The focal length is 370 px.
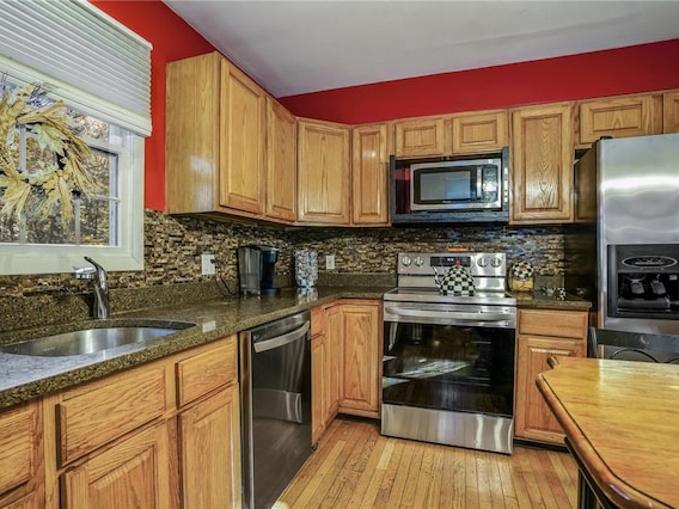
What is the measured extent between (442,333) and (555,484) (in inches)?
36.3

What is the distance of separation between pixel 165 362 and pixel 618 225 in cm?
227

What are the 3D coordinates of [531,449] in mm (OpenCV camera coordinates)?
(1167, 1193, 2301)

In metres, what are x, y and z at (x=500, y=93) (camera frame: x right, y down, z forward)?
(1.20, -1.21, 2.83)

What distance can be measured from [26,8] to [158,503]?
1.77m

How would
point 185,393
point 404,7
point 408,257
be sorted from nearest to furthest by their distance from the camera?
point 185,393 → point 404,7 → point 408,257

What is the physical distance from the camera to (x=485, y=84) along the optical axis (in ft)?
9.35

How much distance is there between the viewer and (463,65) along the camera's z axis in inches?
111

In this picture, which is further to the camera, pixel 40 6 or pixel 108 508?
pixel 40 6

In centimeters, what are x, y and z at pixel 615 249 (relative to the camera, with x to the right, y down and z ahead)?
(148, -3, 204)

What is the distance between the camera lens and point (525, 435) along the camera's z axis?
2.29 metres

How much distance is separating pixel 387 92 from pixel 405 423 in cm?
251

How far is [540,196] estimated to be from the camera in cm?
251

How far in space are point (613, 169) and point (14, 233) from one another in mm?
2776

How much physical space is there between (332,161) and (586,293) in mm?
1869

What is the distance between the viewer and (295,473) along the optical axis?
6.39 feet

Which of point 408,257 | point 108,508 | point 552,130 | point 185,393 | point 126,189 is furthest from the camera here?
point 408,257

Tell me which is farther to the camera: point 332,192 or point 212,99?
point 332,192

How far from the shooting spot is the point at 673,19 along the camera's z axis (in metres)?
2.29

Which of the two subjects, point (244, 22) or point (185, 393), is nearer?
point (185, 393)

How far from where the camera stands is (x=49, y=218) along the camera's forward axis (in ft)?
4.72

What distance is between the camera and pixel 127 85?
5.64ft

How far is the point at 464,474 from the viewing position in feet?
6.65
